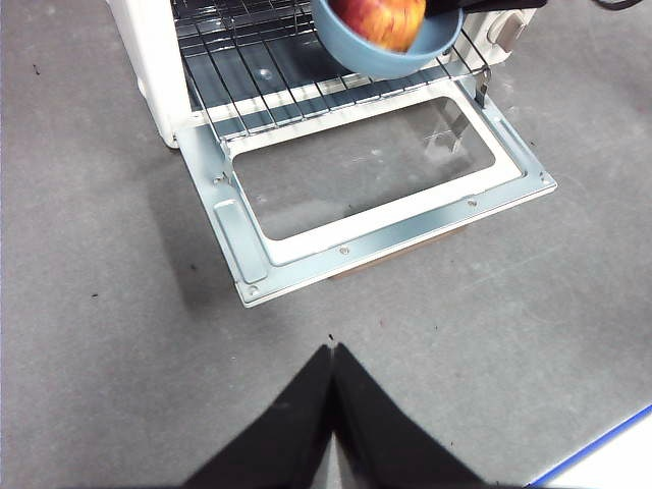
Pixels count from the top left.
For alignment with the bowl at (373, 57), is a left correction of the hand required? Reply YES or NO. -> NO.
Suppose you drive the end effector forward by 10 cm. Would you still come up short of the bowl at (373, 57)? Reply YES or NO. -> YES.
